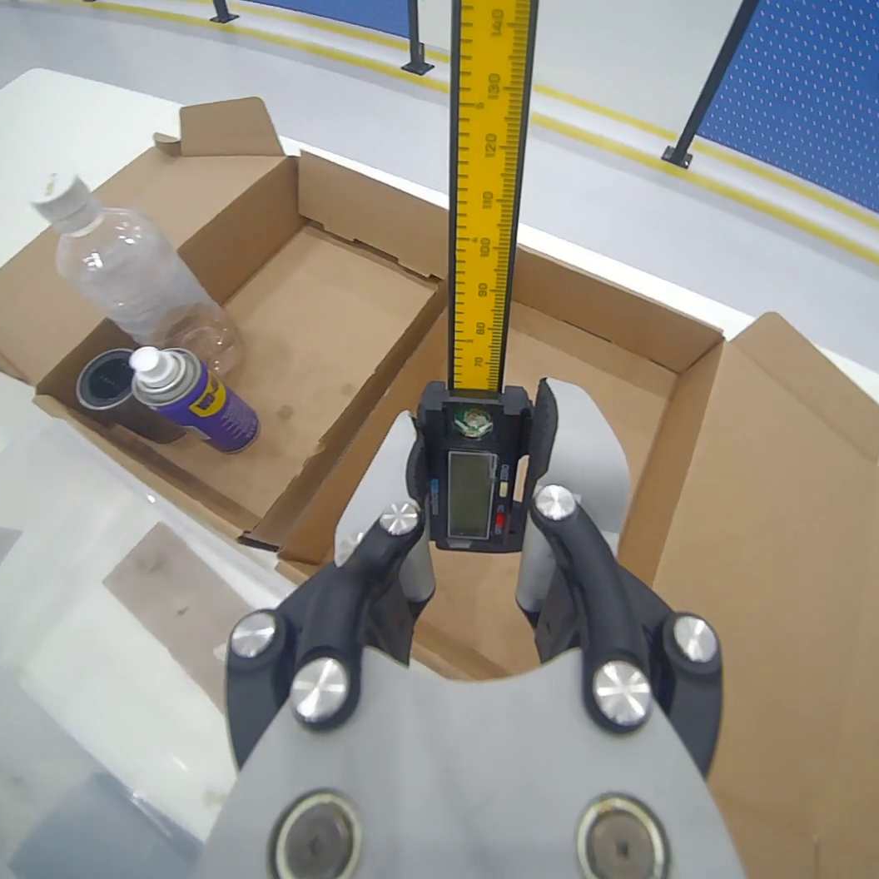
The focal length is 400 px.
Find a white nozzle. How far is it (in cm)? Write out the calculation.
Location: (156, 367)
Edges: (145, 346), (164, 386)
Size in the image = sqrt((164 - 145)^2 + (386 - 346)^2) = 44 px
Physical size: about 2.6 cm
Depth = focal length * physical size / size in the image = 400 * 2.6 / 44 = 23.6 cm
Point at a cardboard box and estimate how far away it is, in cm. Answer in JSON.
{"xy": [773, 517], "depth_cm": 28.8}
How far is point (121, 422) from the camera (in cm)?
28.6
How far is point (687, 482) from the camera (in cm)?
27.1
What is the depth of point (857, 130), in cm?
146.6
